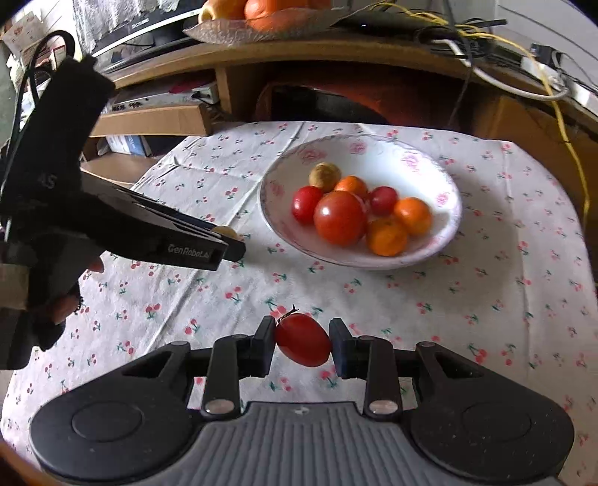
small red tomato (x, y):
(304, 339)
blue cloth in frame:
No.
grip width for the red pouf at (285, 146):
No red pouf visible.
